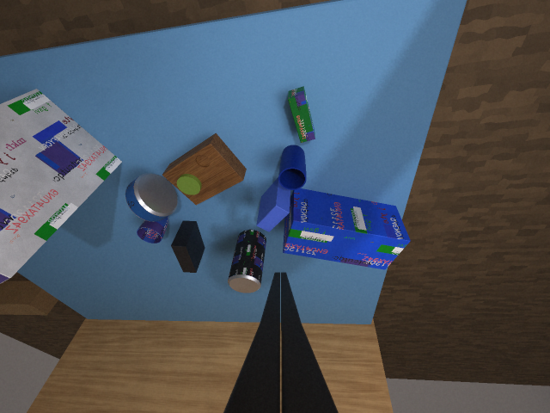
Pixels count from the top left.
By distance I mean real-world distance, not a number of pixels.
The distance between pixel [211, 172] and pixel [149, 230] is 23.7 cm.
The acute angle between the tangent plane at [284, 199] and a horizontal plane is 90 degrees.
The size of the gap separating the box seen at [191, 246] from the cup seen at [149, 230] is 2.5 cm.
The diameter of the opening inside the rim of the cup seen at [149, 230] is 4.8 cm.
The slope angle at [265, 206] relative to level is 90 degrees.
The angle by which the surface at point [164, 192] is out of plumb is 0 degrees.
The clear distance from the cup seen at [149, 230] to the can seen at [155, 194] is 4.5 cm.
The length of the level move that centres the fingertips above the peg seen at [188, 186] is 24.3 cm.
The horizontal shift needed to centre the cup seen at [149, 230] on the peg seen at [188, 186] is 16.7 cm.
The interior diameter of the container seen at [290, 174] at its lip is 3.8 cm.
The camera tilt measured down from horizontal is 47 degrees.
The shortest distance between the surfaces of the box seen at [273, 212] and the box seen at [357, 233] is 1.0 cm.
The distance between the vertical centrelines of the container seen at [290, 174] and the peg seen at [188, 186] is 18.2 cm.
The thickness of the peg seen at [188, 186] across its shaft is 4.1 cm.
